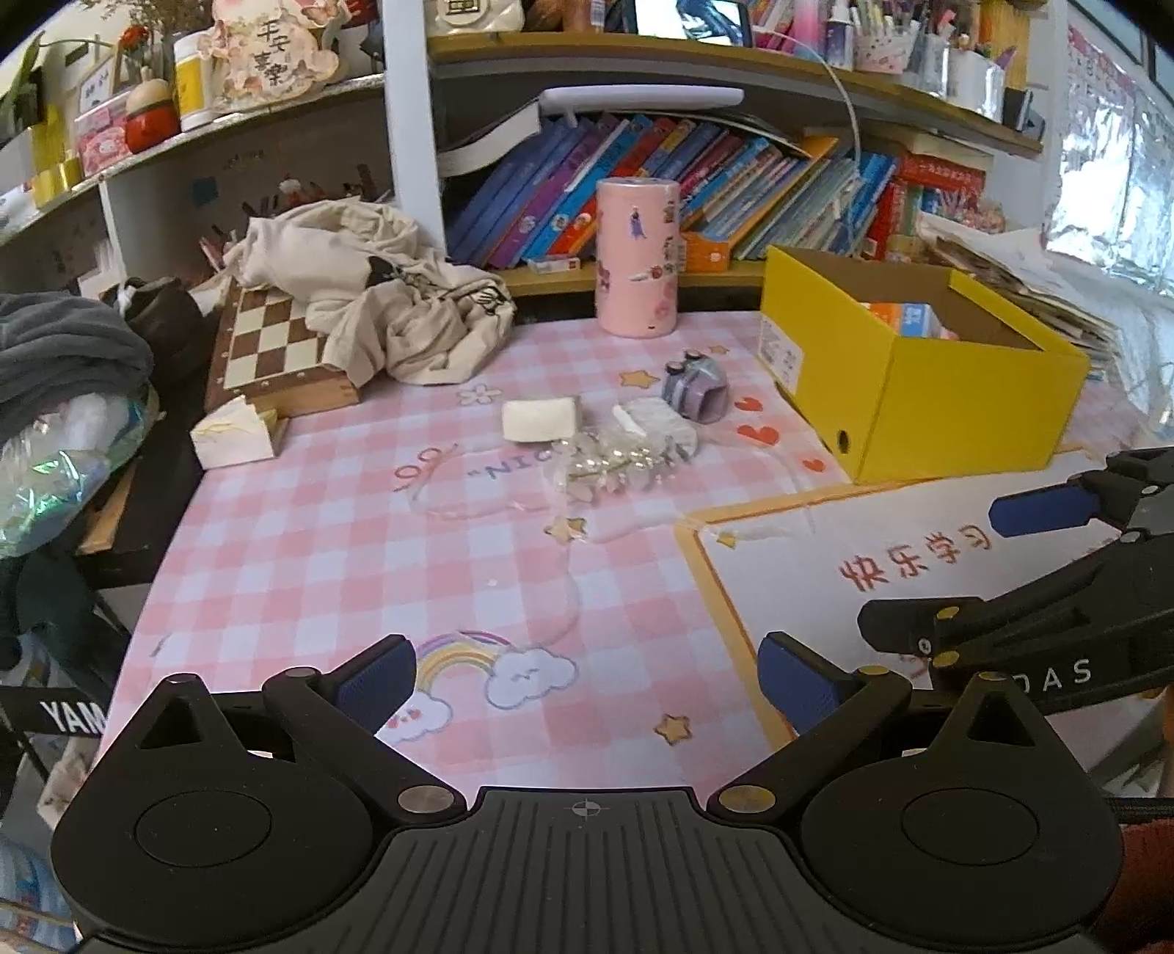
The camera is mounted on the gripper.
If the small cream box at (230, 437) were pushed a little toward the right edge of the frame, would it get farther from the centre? No.
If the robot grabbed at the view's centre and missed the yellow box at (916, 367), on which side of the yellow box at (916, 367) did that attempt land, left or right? Left.
